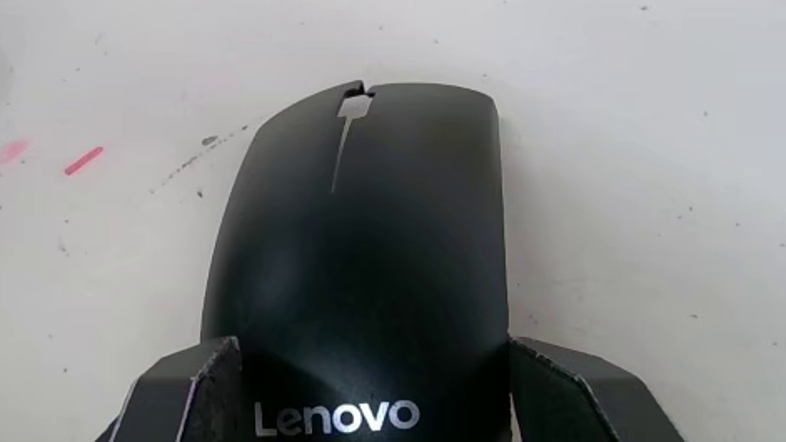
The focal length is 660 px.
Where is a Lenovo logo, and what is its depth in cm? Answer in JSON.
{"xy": [403, 414], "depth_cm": 9.4}
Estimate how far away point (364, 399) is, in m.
0.095
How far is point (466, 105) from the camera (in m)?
0.142
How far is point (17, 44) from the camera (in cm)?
19.9
